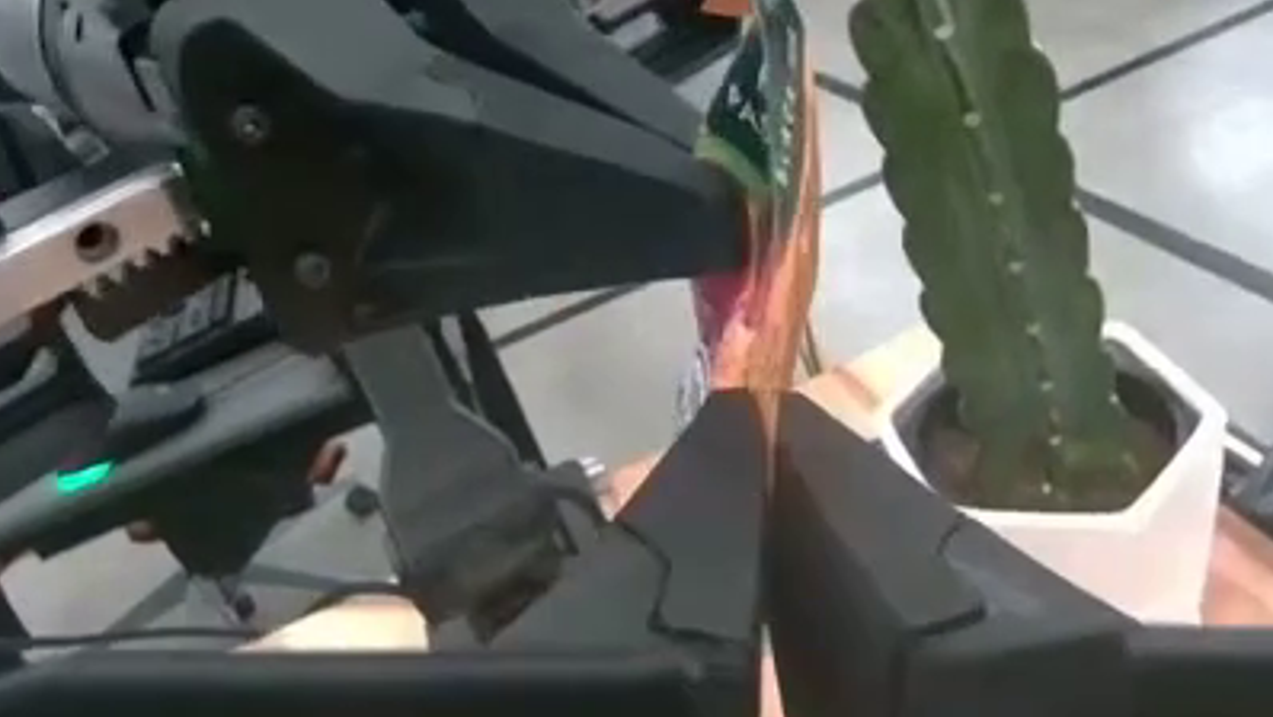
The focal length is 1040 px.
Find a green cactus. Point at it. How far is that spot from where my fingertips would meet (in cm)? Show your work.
Where the fingertips would meet: pixel (762, 434), depth ≈ 10.9 cm
Green cactus: pixel (977, 158), depth ≈ 36.9 cm
Ahead = object depth - fingertip depth = 36.9 - 10.9 = 26.0 cm
Right of the fingertips ≈ 10.2 cm
Down from the fingertips ≈ -5.4 cm
Distance = sqrt(ahead^2 + right^2 + down^2) = sqrt(26.0^2 + 10.2^2 + (-5.4)^2) = 28.4 cm
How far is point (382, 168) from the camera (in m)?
0.152
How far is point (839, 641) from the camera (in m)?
0.075
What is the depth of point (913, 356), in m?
0.733
